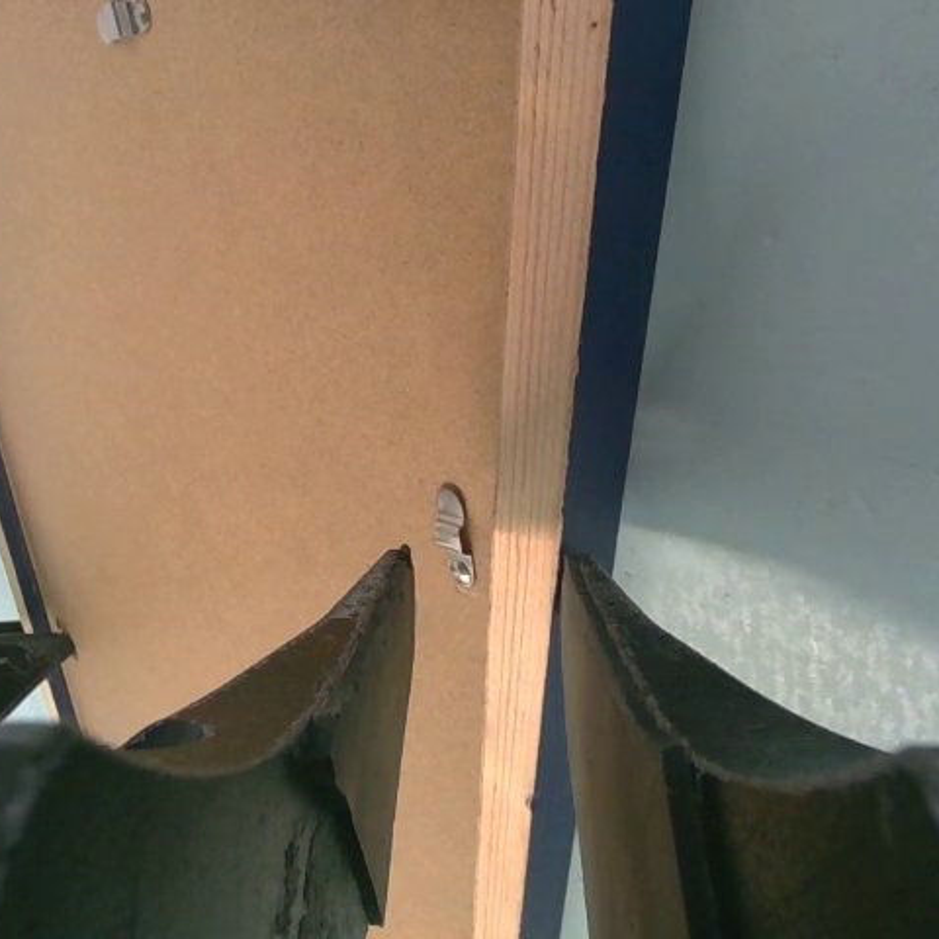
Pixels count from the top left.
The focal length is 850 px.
How far in front of the end effector tip, along its axis, is the metal clip at pixel (448,499)? Reply in plain English. -> For the fingertips to be even with the metal clip at pixel (448,499), the arm must advance 29 millimeters.
The gripper needs to line up with the metal clip at pixel (448,499); what side-to-side move does that take? Reply in plain English. -> The sideways correction needed to align the end effector with the metal clip at pixel (448,499) is 8 millimeters left.
